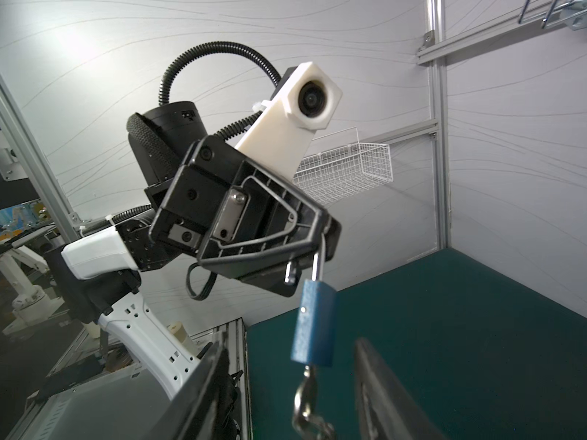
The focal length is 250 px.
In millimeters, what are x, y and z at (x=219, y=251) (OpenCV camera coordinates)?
(-45, 18, 151)

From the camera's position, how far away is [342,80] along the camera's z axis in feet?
2.13

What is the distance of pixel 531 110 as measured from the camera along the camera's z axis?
0.52 m

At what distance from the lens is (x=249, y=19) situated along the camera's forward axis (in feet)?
1.86

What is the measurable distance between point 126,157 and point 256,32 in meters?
0.42

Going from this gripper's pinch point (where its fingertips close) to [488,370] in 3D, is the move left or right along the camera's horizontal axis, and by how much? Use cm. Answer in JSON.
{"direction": "right", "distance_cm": 37.3}

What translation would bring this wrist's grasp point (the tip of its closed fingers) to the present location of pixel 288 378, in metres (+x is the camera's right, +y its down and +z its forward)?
(-0.010, 0.288, 0.473)

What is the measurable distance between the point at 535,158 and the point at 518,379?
0.42 metres

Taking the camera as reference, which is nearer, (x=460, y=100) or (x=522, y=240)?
(x=522, y=240)

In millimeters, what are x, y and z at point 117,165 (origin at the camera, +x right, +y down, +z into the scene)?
(-424, -124, 590)

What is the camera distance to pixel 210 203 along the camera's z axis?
14.8 centimetres

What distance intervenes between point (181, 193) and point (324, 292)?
0.10 metres

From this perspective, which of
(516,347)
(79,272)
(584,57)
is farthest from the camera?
(516,347)

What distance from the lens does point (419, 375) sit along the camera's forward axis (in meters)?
0.51

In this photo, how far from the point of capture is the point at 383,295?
73.2 cm

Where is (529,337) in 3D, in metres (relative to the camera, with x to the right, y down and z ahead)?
(0.487, 0.227, 0.523)

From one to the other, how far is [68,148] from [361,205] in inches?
30.06

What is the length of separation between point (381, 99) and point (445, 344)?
0.59 m

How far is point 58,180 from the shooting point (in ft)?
1.88

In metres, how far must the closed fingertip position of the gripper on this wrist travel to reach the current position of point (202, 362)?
0.03

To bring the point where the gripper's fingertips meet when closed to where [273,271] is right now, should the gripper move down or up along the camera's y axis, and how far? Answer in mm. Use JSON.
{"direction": "up", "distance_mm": 21}

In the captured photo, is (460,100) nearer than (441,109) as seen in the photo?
Yes

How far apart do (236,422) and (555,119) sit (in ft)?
2.76

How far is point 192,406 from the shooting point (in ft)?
0.21

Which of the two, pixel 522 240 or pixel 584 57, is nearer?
pixel 584 57

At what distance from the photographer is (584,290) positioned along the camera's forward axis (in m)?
0.53

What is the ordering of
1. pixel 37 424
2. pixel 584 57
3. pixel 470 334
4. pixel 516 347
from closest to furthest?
pixel 584 57, pixel 516 347, pixel 470 334, pixel 37 424
